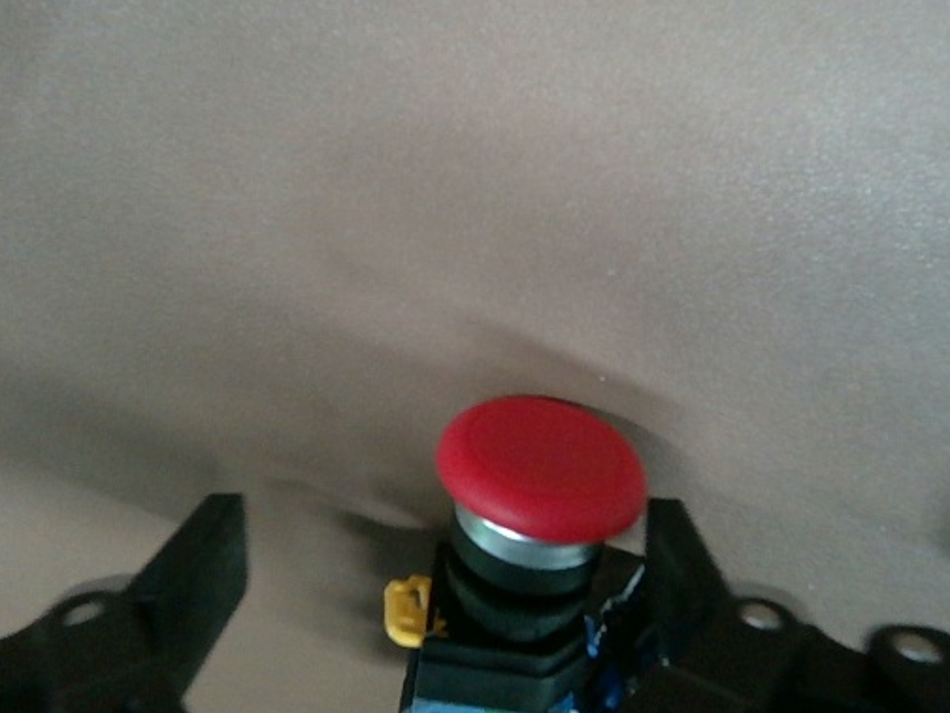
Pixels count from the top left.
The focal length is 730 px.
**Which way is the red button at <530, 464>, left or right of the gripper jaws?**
right

